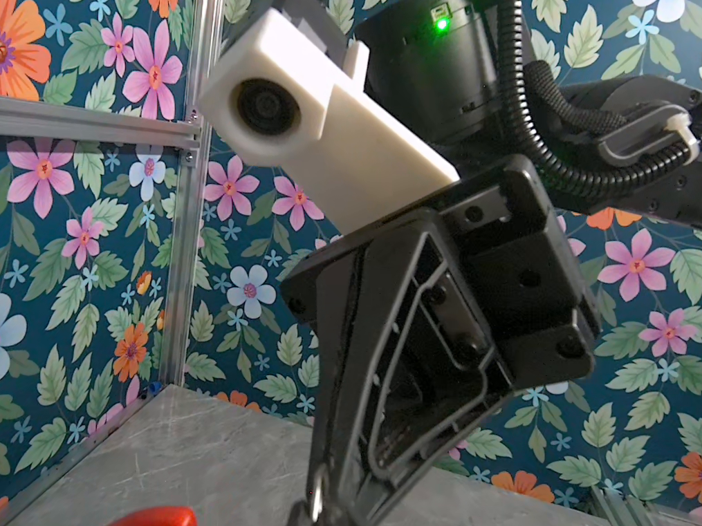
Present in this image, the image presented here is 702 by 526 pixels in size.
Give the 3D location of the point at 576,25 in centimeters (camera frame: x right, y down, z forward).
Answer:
(29.9, -29.7, 64.3)

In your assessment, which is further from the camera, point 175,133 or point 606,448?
point 606,448

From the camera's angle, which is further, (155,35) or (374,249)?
(155,35)

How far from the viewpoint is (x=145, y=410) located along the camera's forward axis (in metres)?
0.685

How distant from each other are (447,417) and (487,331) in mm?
31

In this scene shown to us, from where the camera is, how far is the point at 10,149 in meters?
0.430

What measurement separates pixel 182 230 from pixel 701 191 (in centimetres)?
69.5

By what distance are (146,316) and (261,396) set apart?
0.782 ft

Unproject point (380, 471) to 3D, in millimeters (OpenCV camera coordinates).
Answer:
(7, 50, 120)

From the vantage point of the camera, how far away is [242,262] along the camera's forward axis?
2.565 ft

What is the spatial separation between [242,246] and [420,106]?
0.606 meters

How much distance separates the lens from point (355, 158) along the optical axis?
16.3 cm

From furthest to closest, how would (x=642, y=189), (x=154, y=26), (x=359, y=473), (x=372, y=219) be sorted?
(x=154, y=26) → (x=642, y=189) → (x=372, y=219) → (x=359, y=473)

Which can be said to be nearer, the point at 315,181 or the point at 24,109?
the point at 315,181

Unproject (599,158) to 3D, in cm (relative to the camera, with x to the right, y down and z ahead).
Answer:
(10.9, -4.3, 21.3)

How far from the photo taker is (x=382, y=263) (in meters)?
0.148

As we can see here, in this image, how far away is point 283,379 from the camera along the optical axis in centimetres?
80.8

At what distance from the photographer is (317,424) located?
12.2cm

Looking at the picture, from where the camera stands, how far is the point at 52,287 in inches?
20.40

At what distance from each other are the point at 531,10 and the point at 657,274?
38.9cm

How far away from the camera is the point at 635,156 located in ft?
0.693

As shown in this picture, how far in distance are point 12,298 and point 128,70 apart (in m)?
0.293

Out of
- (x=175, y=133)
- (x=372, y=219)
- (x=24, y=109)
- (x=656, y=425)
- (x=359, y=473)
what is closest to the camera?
(x=359, y=473)
